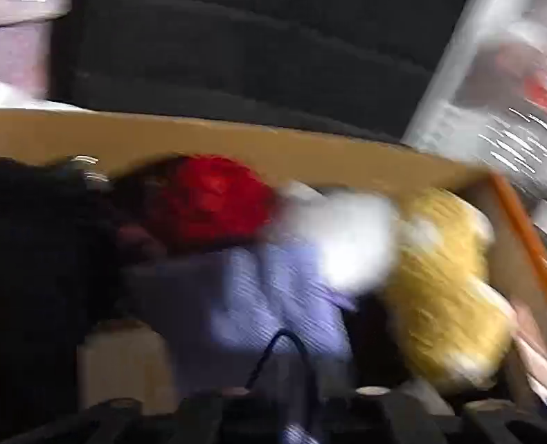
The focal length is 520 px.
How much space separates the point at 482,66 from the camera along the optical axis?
452 millimetres

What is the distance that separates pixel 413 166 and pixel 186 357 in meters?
0.171

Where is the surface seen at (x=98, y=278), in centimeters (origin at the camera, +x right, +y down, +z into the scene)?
(-7.8, 2.5, 22.0)

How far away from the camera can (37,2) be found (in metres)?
0.308

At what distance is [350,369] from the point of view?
0.226 m

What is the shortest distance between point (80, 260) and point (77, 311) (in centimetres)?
2.5

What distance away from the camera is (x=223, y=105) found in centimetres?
36.2

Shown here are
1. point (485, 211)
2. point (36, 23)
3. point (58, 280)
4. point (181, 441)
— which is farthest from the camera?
point (36, 23)

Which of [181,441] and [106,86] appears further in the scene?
[106,86]

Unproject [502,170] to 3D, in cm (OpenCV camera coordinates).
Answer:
(25.1, -5.8, 52.9)

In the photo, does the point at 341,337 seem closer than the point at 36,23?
Yes

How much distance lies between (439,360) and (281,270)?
3.29 inches

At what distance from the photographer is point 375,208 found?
0.253m

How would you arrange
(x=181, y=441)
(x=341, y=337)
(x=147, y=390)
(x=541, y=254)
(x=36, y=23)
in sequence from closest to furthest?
(x=181, y=441)
(x=147, y=390)
(x=341, y=337)
(x=541, y=254)
(x=36, y=23)

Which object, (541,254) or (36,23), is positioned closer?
(541,254)

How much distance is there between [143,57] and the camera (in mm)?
333

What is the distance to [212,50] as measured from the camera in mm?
336

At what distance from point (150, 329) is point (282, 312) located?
5.8cm

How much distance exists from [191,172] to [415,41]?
18.2cm

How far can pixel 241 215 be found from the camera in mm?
247

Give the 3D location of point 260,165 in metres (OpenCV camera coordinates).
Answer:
(-0.007, -0.030, 0.277)

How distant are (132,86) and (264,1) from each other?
108 millimetres

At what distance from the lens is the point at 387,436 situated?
8.6cm
